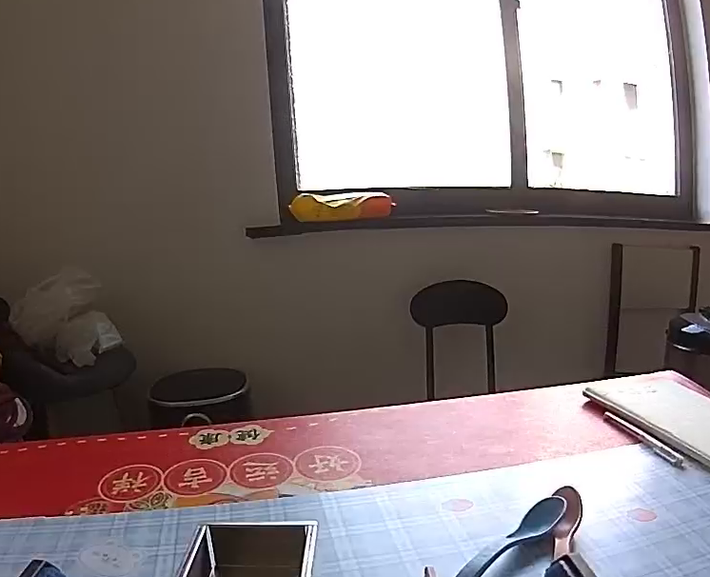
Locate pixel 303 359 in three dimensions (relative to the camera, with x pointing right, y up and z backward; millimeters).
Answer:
(-130, -177, -1463)

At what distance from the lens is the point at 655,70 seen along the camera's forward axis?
174.7 centimetres

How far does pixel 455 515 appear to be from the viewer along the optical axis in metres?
0.503

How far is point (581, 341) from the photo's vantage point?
1.641 m

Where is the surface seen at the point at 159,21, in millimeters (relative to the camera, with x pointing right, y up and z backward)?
(-455, 677, -1286)

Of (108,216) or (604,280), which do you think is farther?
(604,280)

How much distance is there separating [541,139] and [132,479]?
152.1 cm

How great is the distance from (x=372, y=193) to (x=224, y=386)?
0.589m

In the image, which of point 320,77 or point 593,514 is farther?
point 320,77

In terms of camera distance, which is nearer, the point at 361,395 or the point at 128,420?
the point at 128,420

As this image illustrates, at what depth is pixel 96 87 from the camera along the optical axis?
1.274m

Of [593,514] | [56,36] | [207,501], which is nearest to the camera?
[593,514]

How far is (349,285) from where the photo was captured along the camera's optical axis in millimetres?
1469

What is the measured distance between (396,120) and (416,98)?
0.292ft

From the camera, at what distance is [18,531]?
468 mm

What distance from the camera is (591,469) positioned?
57.2 centimetres

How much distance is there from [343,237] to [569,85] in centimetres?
91.0

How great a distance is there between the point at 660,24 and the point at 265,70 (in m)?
1.400

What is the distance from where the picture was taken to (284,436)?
687 mm

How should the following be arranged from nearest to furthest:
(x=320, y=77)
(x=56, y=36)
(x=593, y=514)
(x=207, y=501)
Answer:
(x=593, y=514), (x=207, y=501), (x=56, y=36), (x=320, y=77)

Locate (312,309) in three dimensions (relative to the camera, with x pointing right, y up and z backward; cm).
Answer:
(-10.5, -5.3, -145.6)

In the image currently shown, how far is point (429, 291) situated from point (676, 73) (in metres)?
1.243

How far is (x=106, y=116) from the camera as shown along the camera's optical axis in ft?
4.231
